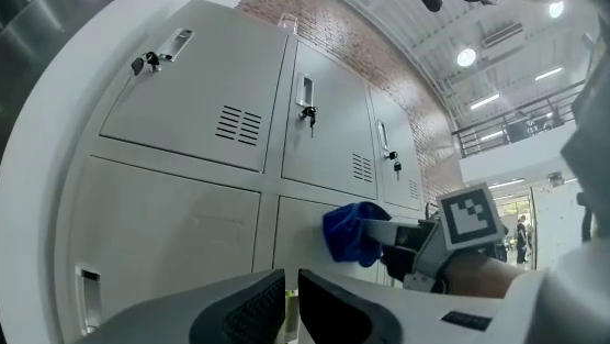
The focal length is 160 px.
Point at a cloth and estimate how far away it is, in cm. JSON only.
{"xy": [353, 230], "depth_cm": 23.9}
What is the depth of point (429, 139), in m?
1.981
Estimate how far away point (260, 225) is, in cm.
23.6
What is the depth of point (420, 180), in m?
0.543
